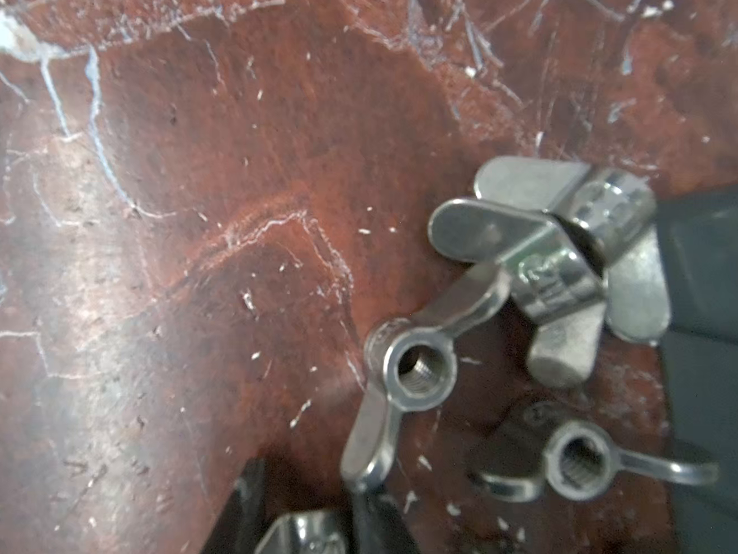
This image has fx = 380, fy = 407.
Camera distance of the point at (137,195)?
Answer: I'd estimate 87 millimeters.
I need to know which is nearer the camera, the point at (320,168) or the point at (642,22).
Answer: The point at (320,168), it seems.
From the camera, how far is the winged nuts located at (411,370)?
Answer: It's roughly 97 millimeters from the lens.
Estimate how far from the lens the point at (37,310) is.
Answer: Looks like 81 millimeters.
